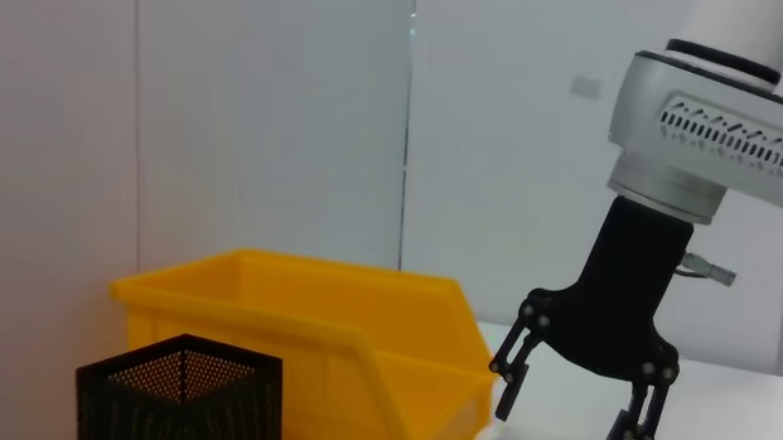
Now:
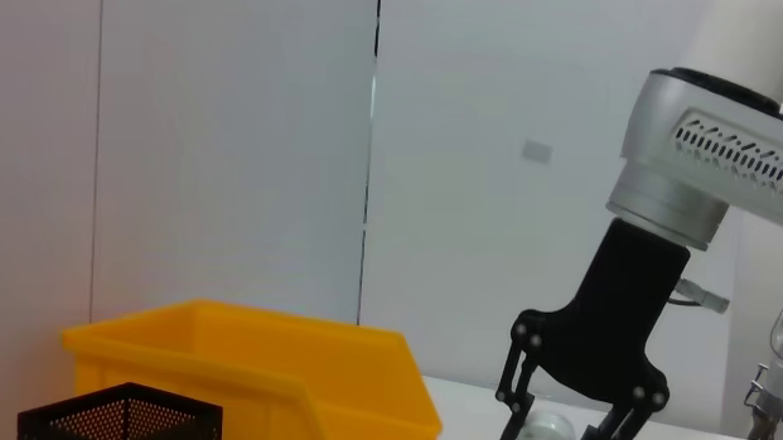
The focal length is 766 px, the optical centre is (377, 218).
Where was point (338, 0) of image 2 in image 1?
out of view
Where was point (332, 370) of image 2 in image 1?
[383, 317]
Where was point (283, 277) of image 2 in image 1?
[325, 223]
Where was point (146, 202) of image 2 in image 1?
[188, 149]
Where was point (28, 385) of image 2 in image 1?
[80, 336]
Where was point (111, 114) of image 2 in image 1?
[150, 57]
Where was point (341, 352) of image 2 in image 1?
[392, 299]
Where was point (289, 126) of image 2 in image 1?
[328, 67]
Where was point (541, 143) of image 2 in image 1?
[590, 77]
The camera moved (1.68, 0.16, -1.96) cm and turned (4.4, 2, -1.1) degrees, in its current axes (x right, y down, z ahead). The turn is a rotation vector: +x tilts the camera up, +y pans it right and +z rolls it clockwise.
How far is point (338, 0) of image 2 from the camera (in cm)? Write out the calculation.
Match in image 1: out of view, so can't triangulate
Depth by eye ≈ 82.2 cm
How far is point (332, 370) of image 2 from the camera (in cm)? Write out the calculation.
Match in image 1: (383, 317)
Lens distortion: small
Corrected for the turn = (383, 317) rotated by (-4.4, -2, 1.1) degrees = (354, 377)
Parallax in x = 354 - 332 = 22 px
Pixels from centre = 354 - 377 = -23 px
Depth = (focal length × move right - pixels from centre × move ahead) / parallax = (766 × 1.68 - (-23) × (-1.96)) / 22 = (1286.88 - 45.08) / 22 = 1241.8 / 22 = 56.4 cm
